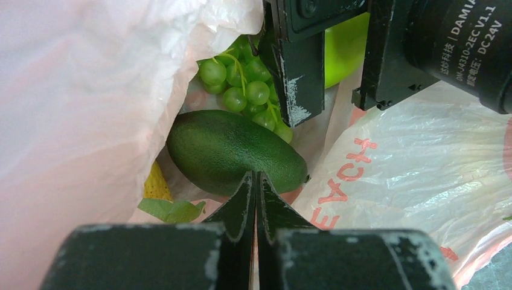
**What is the forward (approach-axis) distance from the jaw tips to the plastic bag at (102,126) in centimeters? Just the number.**
1.3

**Tell me whether the plastic bag at (102,126) sits left of the fingers. True or false?**
true

